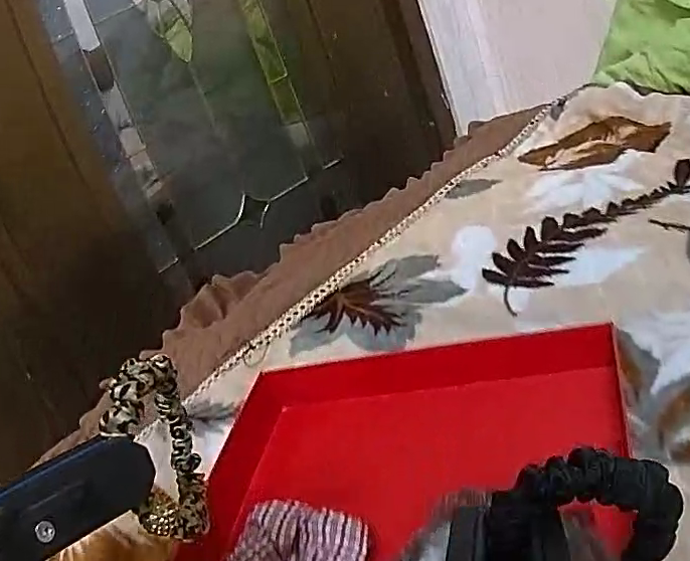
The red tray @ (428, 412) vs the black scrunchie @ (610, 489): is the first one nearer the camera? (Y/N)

N

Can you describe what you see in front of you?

I see a shallow red tray on a beige cloth printed with leaves and edged with a brown ruffle. A striped or checked piece of gathered fabric is in the tray, with a black scrunchie at the lower right and a leopard-print one at the left. Behind the cloth is a dark brown door or panel with decorative glass, and some bright green fabric is at the top right.

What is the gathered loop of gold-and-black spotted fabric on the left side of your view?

A leopard-print scrunchie

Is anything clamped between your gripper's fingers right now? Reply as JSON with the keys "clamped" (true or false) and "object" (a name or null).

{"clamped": false, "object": null}

